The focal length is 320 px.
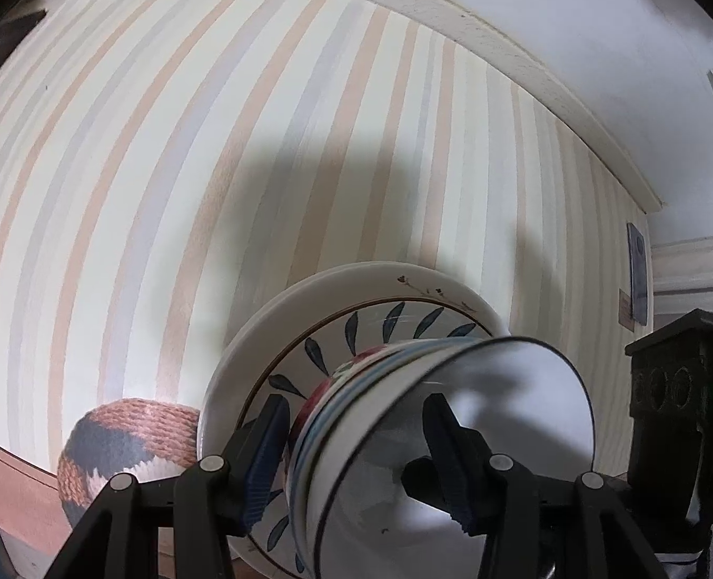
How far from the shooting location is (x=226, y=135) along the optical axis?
7.13 inches

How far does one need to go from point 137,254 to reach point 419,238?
0.601 feet

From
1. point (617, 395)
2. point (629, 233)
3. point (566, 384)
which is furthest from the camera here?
point (629, 233)

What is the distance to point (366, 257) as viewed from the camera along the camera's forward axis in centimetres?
20.7

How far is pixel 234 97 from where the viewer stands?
185 millimetres

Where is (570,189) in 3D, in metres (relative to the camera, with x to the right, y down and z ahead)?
(0.256, -0.126, 0.316)

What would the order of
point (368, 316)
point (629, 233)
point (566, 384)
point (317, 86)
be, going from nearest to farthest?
point (566, 384), point (368, 316), point (317, 86), point (629, 233)

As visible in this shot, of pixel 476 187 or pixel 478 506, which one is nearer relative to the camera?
pixel 478 506

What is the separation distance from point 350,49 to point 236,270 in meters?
0.212

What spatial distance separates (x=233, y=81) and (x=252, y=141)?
5.9cm

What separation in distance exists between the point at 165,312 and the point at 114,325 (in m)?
0.034

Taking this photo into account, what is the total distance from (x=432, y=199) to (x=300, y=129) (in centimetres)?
10.7

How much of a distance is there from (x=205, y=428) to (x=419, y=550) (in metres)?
0.119

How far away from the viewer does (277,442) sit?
98mm

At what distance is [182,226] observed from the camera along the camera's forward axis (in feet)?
0.547

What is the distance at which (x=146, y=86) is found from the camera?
161mm

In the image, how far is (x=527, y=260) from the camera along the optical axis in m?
0.266

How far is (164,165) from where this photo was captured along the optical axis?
165 millimetres

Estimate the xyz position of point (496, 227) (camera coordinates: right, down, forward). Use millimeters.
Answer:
(118, -54, 254)

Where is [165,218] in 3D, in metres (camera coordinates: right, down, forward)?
(-0.111, -0.044, 0.163)

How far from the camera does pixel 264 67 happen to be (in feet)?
0.638

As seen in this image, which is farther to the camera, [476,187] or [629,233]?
[629,233]

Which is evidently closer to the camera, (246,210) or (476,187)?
(246,210)
